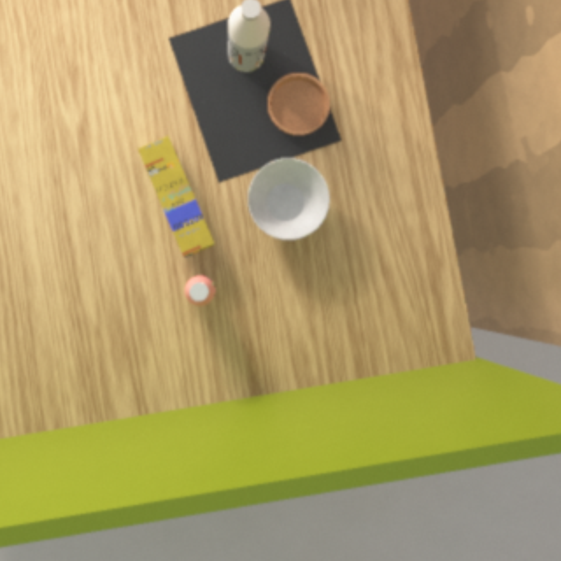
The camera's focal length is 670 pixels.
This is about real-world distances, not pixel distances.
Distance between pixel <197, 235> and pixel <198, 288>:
109 mm
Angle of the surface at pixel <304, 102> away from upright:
90°
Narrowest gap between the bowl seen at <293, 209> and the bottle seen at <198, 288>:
122 mm
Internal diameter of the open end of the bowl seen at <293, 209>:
136 mm
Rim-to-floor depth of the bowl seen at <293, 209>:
56 mm
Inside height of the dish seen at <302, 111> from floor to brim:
20 mm
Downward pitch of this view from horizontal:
85°
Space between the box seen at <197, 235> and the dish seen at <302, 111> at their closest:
181 mm
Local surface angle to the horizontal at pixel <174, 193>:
0°
